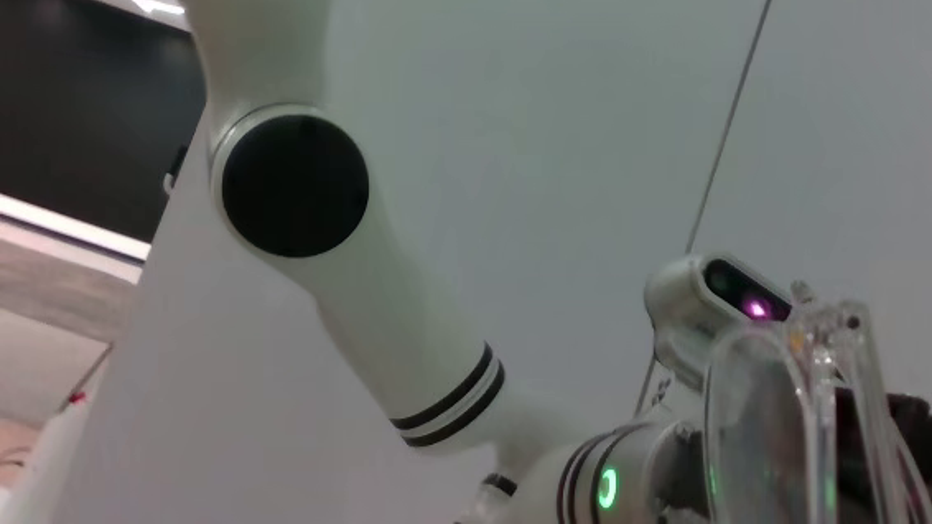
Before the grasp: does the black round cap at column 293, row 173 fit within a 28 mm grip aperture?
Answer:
Nope.
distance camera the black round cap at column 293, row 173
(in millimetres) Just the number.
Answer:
390
